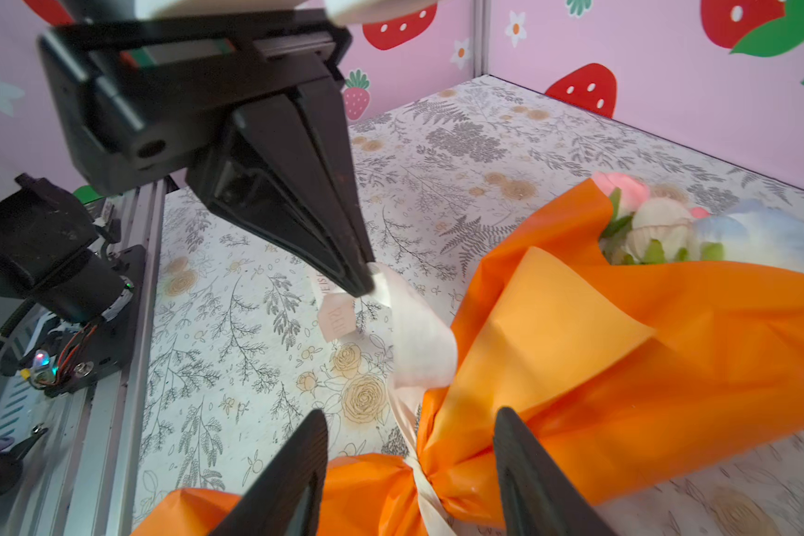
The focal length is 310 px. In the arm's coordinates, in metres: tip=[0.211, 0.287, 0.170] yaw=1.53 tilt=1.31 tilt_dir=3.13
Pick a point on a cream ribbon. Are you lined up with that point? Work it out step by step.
Cream ribbon: pixel (418, 345)
Spot straight below the gripper: (427, 506)
Error right in the picture ≈ 0.004 m
Error up in the picture ≈ 0.032 m
Picture right, in the arm's axes = (cos(yaw), sin(yaw)) = (cos(1.53), sin(1.53)) = (0.041, 0.999)
Picture up, in the arm's axes = (-sin(yaw), cos(yaw)) = (-0.999, 0.041)
Move = error right * picture right + error up * picture up = 0.004 * (0.041, 0.999) + 0.032 * (-0.999, 0.041) = (-0.032, 0.005) m
Goal = tip + move = (0.211, 0.287) + (-0.032, 0.005) = (0.179, 0.292) m
Length of the move = sqrt((-0.032)^2 + 0.005^2) = 0.032 m
Lined up (within 0.02 m)? 0.032 >= 0.02, so no
